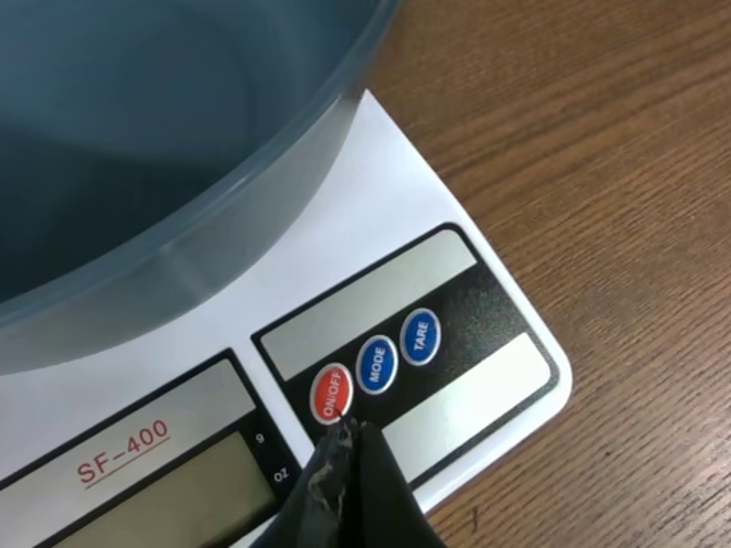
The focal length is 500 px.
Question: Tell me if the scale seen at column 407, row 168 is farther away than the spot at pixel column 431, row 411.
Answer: Yes

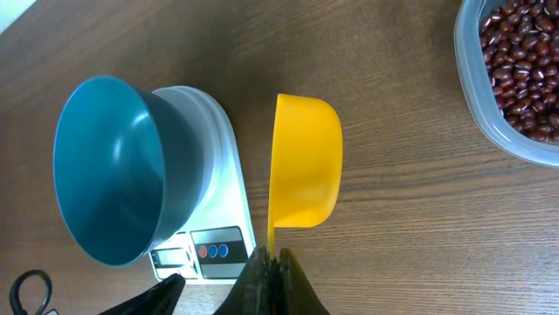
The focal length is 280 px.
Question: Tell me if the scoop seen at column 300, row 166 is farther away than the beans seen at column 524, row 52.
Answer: No

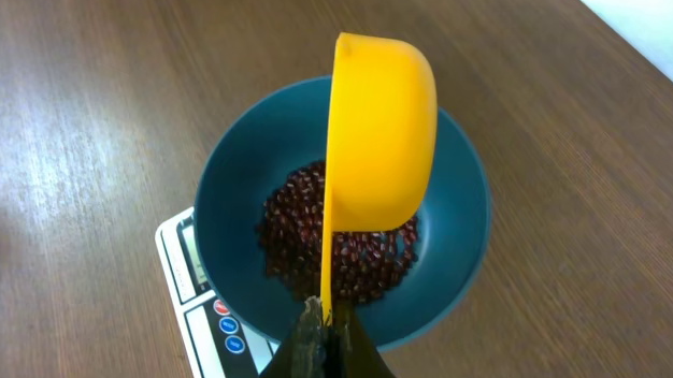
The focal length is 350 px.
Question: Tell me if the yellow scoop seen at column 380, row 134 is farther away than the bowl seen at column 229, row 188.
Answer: No

